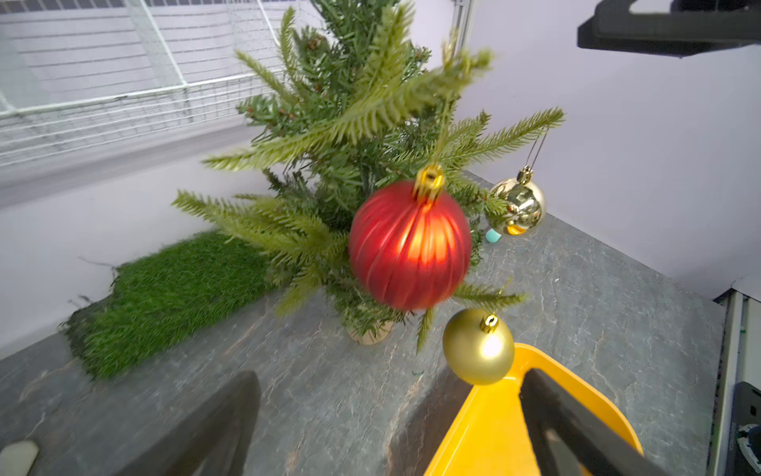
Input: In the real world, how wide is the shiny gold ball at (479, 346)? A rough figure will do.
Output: About 53 mm
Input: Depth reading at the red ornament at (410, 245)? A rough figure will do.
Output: About 92 mm
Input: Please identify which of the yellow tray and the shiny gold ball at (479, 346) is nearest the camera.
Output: The shiny gold ball
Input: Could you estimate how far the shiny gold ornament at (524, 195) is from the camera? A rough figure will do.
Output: About 263 mm
